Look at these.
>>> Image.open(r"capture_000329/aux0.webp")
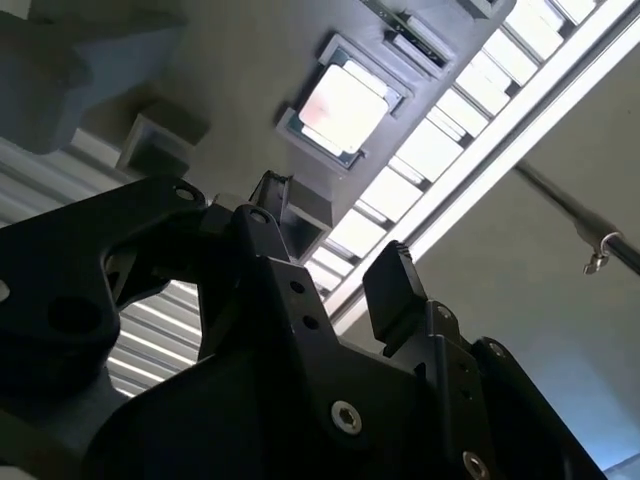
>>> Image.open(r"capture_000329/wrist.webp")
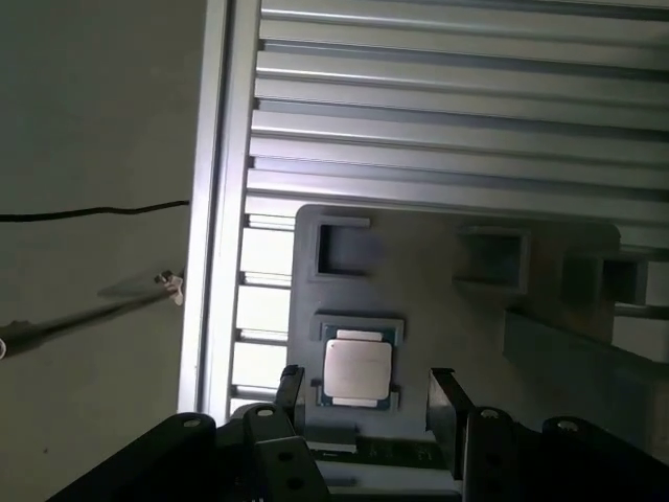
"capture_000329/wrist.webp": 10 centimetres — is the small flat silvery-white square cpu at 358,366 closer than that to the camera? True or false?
false

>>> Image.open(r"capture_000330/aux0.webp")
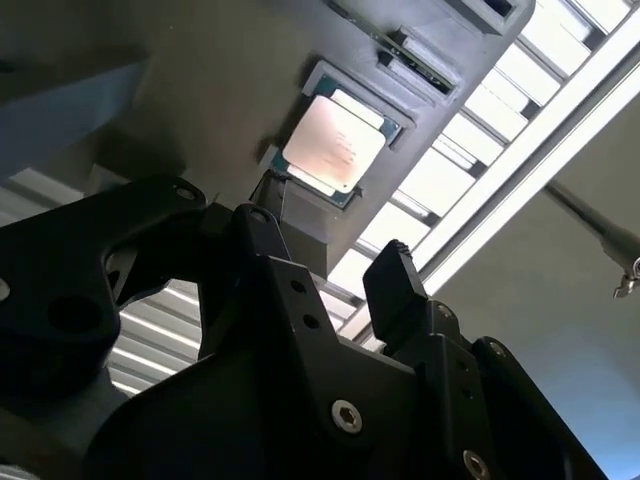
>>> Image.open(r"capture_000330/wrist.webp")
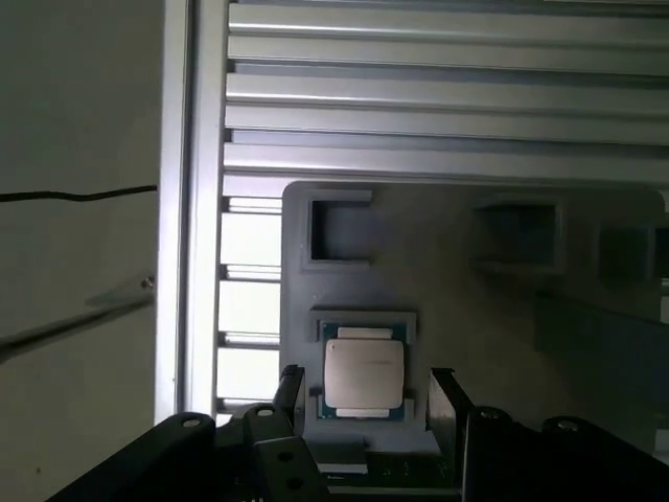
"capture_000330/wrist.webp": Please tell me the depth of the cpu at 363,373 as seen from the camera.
22.1 centimetres.

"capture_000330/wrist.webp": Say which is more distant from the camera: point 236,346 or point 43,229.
Probably point 43,229.

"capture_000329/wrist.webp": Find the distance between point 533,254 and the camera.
I'd estimate 27.5 centimetres.

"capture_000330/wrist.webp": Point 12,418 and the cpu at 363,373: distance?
Straight line: 129.3 centimetres.

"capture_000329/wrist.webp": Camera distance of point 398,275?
27.6 centimetres.

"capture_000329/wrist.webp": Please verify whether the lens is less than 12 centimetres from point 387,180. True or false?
false

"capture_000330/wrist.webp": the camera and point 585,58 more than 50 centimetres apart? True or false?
false

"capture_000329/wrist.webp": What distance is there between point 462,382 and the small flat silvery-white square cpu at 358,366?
Estimated: 7.5 centimetres.

